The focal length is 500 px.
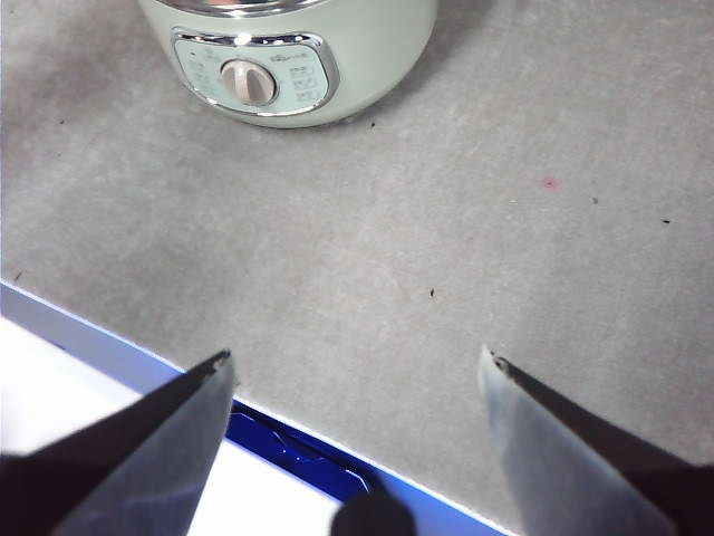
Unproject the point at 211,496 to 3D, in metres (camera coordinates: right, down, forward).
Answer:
(-0.107, 0.159, 0.349)

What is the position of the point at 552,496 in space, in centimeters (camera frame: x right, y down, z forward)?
(3.6, 4.4, 9.7)

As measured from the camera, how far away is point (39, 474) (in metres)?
0.061

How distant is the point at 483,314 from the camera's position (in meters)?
0.373

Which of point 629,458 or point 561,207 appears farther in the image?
point 561,207

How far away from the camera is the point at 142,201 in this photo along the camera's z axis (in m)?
0.438

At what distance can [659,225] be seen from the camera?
38.2 cm

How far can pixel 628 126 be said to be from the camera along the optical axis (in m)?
0.415

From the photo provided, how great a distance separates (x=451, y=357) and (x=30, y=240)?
14.46 inches

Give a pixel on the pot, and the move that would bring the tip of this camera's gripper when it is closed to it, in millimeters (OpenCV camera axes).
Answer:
[291,46], offset (-50, -174, 207)

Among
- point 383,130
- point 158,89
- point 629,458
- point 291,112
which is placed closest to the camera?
point 629,458

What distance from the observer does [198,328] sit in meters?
0.391

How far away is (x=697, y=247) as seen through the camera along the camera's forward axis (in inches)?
14.69

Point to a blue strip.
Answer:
[280,437]

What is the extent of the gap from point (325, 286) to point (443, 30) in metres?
0.270

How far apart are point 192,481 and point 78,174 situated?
17.08 inches

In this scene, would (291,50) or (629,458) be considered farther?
(291,50)

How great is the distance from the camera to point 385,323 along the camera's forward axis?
1.241ft

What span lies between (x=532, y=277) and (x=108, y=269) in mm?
340
